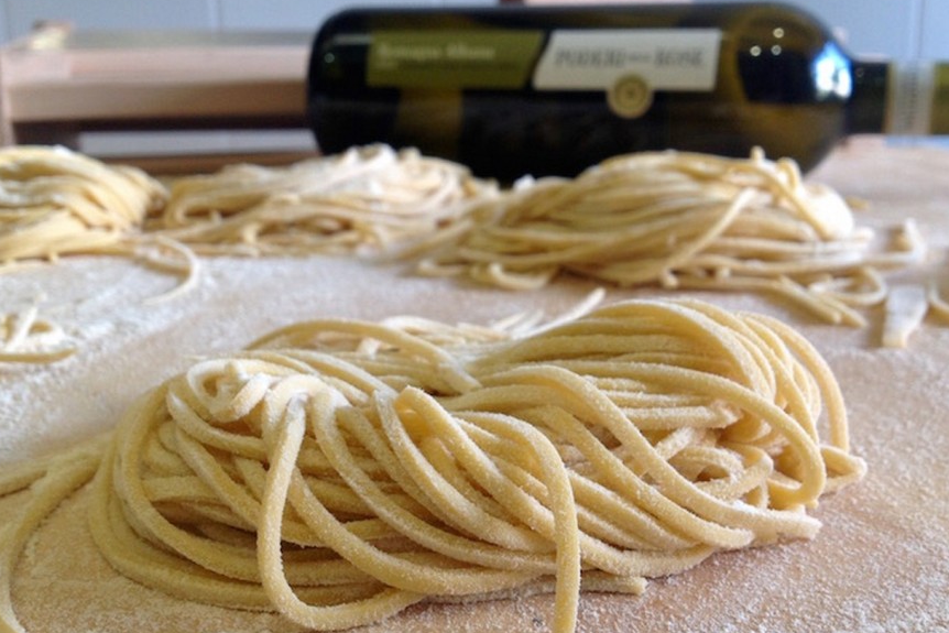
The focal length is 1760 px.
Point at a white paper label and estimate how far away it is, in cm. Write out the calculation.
Pixel: (630, 61)
Endpoints: (537, 65), (718, 53)
Span in pixels = sqrt((718 - 537)^2 + (65 - 53)^2) = 181 px
Actual span ≈ 7.1 cm
Depth = focal length * actual span / span in pixels = 1760 * 7.1 / 181 = 69.0 cm
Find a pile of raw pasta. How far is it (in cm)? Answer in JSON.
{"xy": [439, 469], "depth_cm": 42.4}
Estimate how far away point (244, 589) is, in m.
0.417
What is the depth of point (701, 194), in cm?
59.7
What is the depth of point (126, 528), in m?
0.435
